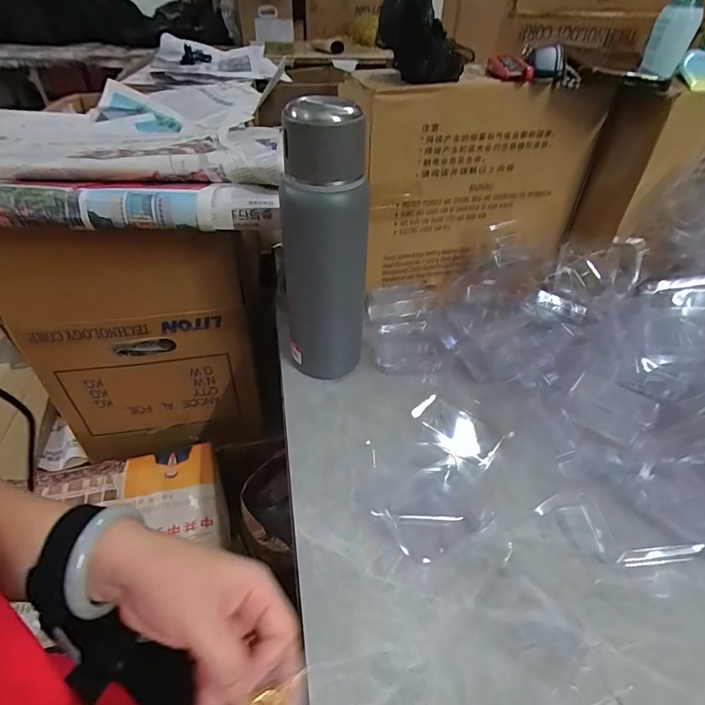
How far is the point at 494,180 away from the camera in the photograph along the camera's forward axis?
0.507 metres

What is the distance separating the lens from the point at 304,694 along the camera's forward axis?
25.6 cm

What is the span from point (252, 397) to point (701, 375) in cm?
63.2

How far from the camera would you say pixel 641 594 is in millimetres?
329

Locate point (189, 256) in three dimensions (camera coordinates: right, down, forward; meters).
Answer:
(-0.211, -0.125, 0.558)

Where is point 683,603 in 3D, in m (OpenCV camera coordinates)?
(0.250, 0.190, 0.325)

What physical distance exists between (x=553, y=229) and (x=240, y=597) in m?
0.545

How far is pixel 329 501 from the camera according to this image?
385 mm

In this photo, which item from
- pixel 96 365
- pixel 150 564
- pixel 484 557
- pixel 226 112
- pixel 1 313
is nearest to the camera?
pixel 150 564

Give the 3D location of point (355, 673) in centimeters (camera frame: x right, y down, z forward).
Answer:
(0.2, 21.6, 28.9)

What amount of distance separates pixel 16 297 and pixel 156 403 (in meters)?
0.256

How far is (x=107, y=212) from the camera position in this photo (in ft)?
1.457

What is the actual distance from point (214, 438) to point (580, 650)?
662 millimetres

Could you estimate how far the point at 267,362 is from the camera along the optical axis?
0.733 meters

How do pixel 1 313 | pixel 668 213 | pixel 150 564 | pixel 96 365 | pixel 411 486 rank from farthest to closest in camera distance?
pixel 96 365 → pixel 1 313 → pixel 668 213 → pixel 411 486 → pixel 150 564

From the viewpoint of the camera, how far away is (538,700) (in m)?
0.280

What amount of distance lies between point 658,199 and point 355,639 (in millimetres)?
539

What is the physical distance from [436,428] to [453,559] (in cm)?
13.4

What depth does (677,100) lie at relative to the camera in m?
0.423

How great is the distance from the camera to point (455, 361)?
508 millimetres

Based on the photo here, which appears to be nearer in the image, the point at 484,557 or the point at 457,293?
the point at 484,557

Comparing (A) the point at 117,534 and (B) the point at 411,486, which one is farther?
(B) the point at 411,486

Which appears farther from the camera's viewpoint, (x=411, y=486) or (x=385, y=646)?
(x=411, y=486)
